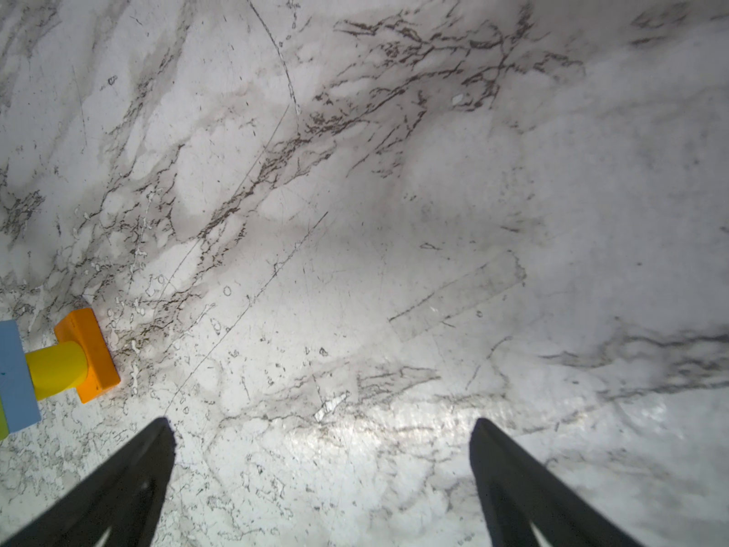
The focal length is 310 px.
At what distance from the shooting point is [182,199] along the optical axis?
17.1 centimetres

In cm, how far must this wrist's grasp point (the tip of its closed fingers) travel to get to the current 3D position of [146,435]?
4.9

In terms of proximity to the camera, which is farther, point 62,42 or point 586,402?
point 62,42

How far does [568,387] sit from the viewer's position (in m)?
0.132

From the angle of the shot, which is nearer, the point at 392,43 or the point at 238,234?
the point at 392,43

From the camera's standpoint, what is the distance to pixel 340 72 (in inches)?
5.49

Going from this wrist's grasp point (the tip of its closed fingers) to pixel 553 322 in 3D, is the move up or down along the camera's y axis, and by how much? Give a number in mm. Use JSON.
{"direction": "up", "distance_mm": 30}

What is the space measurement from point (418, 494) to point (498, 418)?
5.2 centimetres

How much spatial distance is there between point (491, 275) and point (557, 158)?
4.6 cm

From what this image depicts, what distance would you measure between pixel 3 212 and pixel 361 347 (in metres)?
0.331

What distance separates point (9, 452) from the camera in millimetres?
258

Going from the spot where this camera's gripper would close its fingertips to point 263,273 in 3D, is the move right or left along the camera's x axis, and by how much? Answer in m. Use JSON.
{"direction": "left", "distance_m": 0.042}

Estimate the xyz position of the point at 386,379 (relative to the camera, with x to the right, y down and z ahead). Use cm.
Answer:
(0.9, 4.7, 15.0)

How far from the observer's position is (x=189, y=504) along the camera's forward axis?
0.640ft

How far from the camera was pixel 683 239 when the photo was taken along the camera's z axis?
11.8cm

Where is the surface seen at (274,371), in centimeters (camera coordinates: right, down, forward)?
(-5.1, 5.1, 16.6)

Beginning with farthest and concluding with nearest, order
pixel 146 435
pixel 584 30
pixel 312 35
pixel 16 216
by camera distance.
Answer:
pixel 16 216 → pixel 312 35 → pixel 584 30 → pixel 146 435

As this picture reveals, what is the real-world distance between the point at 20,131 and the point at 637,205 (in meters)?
0.391

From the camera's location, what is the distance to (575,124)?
0.121 m

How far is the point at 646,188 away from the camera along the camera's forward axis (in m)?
0.118

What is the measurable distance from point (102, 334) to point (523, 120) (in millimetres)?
283

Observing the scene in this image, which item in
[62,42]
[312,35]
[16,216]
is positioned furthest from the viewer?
[16,216]

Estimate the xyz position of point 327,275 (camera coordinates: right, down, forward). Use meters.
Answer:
(-0.020, 0.001, 0.152)

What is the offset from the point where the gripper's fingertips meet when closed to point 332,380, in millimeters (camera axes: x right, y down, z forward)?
(-3, 4, 63)

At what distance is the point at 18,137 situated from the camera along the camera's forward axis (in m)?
0.208

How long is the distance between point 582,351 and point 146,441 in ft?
0.492

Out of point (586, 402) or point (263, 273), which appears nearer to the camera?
point (586, 402)
